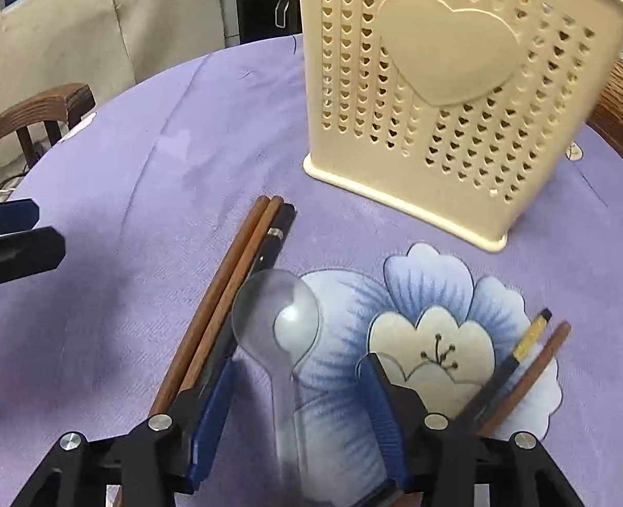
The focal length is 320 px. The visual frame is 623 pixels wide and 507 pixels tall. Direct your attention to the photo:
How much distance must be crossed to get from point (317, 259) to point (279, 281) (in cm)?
2.2

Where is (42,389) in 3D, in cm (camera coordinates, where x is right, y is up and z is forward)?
(-13.5, -6.5, 10.5)

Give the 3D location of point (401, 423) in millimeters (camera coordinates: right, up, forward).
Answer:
(25, -45, 75)

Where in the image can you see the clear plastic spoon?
(278, 318)

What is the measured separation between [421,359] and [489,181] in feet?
0.295

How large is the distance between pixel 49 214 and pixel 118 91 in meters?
0.781

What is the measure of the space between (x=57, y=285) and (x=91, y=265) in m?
0.027

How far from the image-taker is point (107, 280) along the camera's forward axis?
144 millimetres

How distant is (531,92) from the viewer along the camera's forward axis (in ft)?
0.298

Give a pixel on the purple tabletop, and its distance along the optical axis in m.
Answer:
(131, 235), 0.162 m

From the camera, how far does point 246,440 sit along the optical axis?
105 mm

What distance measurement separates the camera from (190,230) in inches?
6.46

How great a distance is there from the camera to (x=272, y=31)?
0.712 m

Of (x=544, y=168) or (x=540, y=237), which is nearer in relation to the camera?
(x=544, y=168)

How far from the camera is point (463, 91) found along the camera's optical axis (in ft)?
0.354

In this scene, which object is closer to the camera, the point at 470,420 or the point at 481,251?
the point at 470,420

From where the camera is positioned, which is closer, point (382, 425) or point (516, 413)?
point (382, 425)

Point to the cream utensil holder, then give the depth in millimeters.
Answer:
(446,95), 114 millimeters

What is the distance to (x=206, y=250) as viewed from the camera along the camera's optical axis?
6.16 inches

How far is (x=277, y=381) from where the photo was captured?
12.0 centimetres
